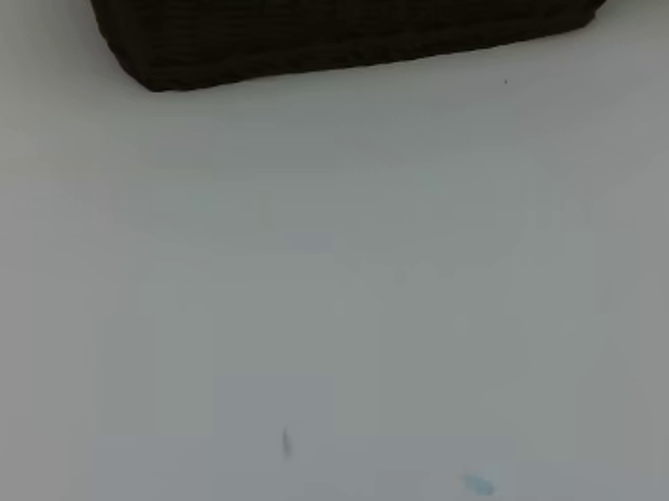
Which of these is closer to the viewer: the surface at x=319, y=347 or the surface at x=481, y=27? the surface at x=319, y=347
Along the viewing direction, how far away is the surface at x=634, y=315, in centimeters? 47.3 centimeters
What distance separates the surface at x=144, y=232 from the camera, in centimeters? 49.2 centimeters
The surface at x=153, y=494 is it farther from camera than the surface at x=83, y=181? no
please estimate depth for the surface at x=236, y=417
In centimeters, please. 43.6 centimeters
